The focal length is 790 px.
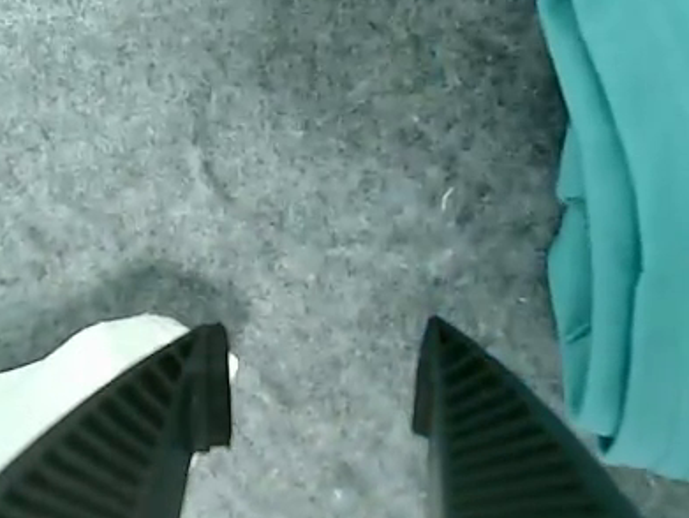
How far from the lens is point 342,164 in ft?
0.60

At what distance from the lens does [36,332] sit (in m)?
0.19

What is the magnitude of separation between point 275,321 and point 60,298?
53 millimetres

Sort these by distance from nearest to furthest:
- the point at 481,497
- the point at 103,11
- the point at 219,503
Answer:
the point at 481,497, the point at 103,11, the point at 219,503

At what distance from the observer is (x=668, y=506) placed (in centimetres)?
20.5

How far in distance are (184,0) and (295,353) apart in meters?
0.09

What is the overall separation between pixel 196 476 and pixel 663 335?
114mm

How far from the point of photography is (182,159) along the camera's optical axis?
183 millimetres

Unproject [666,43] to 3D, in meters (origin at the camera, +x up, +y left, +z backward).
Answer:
(0.045, -0.067, -0.171)

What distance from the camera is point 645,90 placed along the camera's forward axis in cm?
17.3

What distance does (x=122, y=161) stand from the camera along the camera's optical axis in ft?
0.60

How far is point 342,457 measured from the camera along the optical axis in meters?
0.20

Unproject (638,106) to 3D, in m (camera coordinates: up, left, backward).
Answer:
(0.032, -0.062, -0.173)

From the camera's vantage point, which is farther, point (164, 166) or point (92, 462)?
point (164, 166)

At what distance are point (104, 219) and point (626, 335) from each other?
0.12m

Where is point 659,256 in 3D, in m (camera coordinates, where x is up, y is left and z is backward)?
(0.001, -0.067, -0.178)

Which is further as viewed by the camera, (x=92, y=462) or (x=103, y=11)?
(x=103, y=11)

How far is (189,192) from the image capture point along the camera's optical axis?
0.18 meters

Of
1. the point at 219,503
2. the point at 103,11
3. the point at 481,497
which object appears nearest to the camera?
the point at 481,497

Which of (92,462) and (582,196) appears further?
(582,196)

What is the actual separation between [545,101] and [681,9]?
3.2 cm

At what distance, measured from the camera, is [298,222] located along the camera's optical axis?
18.7 cm

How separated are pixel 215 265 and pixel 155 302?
0.057 ft
